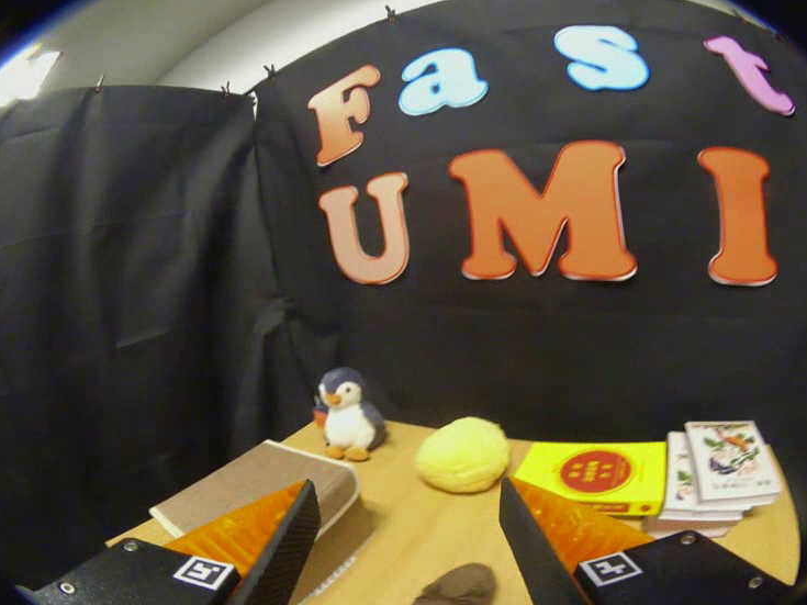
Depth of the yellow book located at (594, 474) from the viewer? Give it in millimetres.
503 millimetres
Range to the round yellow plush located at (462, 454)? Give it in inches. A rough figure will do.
23 inches
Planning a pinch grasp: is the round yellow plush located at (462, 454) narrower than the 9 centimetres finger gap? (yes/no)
no
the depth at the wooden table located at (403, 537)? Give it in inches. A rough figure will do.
20 inches
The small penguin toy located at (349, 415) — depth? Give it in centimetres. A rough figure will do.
76 centimetres
